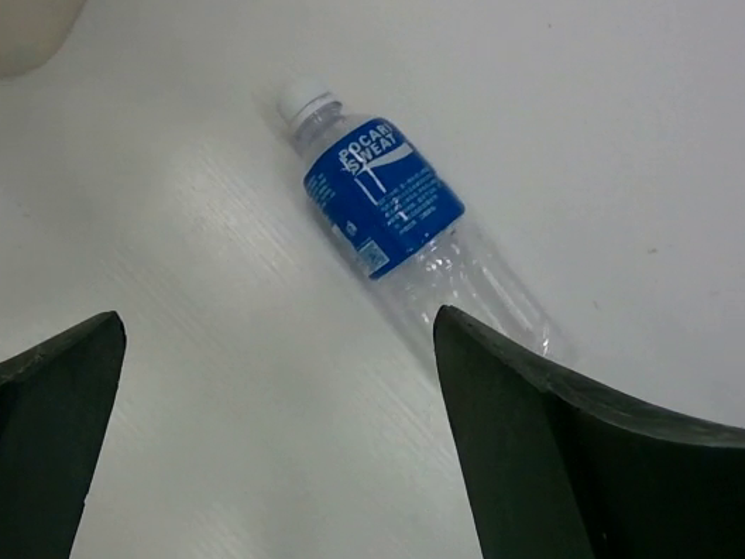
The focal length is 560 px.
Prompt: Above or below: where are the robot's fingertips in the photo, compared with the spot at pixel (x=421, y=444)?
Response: Above.

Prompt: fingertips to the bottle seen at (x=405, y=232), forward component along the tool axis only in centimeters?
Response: 10.1 centimetres.

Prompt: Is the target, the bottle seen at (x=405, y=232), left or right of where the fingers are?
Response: Right.

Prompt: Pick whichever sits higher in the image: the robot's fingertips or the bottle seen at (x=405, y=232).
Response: The bottle seen at (x=405, y=232).

